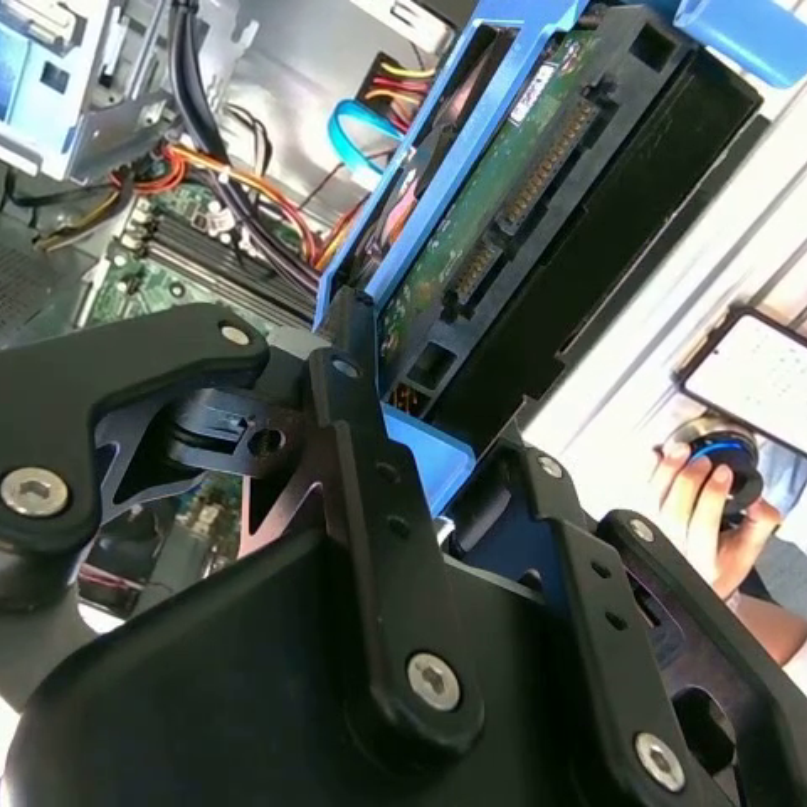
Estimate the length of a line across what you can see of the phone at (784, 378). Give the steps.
Physical size: about 7.9 cm
Opposite edges: (757, 430), (805, 340)
Size in pixels = sqrt((805 - 757)^2 + (430 - 340)^2) = 102 px
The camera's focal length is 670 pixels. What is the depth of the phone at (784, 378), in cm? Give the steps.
Distance from the camera = focal length * physical size / size in pixels = 670 * 7.9 / 102 = 51.9 cm
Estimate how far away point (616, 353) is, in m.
0.508
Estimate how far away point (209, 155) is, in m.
0.351
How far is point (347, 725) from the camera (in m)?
0.064
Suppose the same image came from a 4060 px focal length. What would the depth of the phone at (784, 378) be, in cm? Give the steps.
Distance from the camera = focal length * physical size / size in pixels = 4060 * 7.9 / 102 = 314.5 cm
